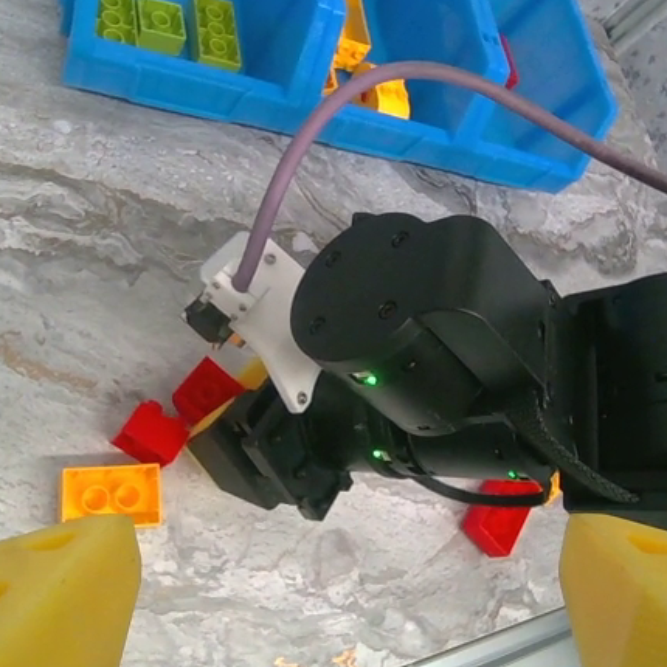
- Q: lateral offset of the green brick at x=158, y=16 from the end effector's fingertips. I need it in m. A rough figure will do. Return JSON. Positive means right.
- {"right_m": -0.14}
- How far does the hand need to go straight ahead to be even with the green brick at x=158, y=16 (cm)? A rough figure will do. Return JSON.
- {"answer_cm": 41}
